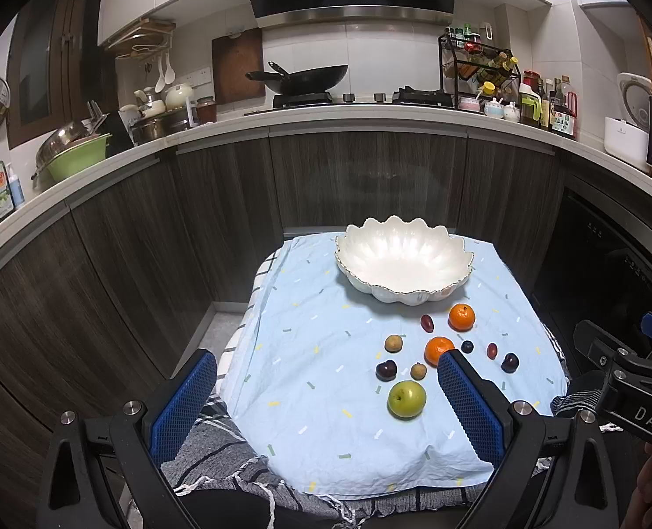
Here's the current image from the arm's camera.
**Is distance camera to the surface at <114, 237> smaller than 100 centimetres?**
yes

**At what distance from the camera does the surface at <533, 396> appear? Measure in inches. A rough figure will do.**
11 inches

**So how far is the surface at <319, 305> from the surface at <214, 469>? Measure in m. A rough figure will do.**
0.34 metres

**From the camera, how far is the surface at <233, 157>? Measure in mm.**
760 millimetres

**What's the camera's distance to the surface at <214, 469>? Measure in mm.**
187 millimetres

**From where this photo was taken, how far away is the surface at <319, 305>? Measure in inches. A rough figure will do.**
19 inches

